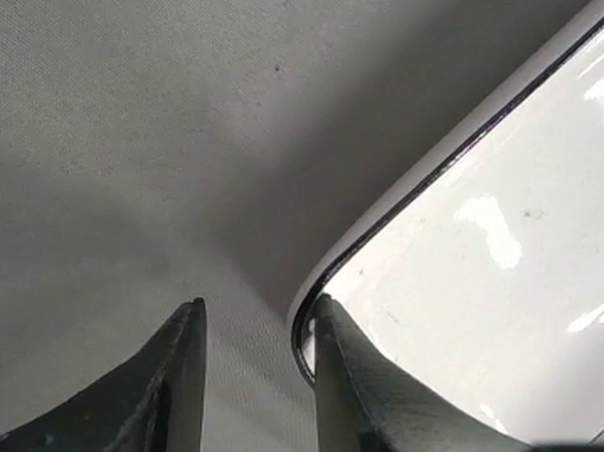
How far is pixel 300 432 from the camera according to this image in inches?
8.23

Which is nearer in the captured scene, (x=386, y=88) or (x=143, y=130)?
(x=143, y=130)

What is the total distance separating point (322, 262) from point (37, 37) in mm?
94

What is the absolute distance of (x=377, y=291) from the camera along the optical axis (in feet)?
0.65

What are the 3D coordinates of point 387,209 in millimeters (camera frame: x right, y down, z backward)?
(23, -5, -184)

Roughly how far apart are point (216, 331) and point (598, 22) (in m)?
0.14

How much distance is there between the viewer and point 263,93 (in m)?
0.16

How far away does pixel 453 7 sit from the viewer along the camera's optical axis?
0.17 m

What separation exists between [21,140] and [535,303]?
17.3cm

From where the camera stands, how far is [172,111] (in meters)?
0.15

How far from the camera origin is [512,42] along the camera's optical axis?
18.6 centimetres

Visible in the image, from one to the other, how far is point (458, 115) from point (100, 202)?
0.10 meters

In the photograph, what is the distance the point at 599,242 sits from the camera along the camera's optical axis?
0.23 meters

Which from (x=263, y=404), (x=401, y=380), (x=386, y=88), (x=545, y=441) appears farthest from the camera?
(x=545, y=441)

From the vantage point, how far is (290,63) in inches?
6.16

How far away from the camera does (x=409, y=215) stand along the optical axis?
0.633 ft

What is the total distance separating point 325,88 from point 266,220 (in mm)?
37

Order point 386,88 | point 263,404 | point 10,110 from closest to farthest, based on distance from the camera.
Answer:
point 10,110 → point 386,88 → point 263,404

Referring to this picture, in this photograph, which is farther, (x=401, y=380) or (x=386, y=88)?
(x=386, y=88)

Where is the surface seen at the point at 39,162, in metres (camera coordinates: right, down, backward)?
(-0.056, -0.014, -0.138)

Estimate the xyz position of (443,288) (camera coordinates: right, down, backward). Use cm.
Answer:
(4.4, 1.9, -20.8)

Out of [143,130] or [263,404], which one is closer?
[143,130]

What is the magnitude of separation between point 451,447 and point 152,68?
104 millimetres
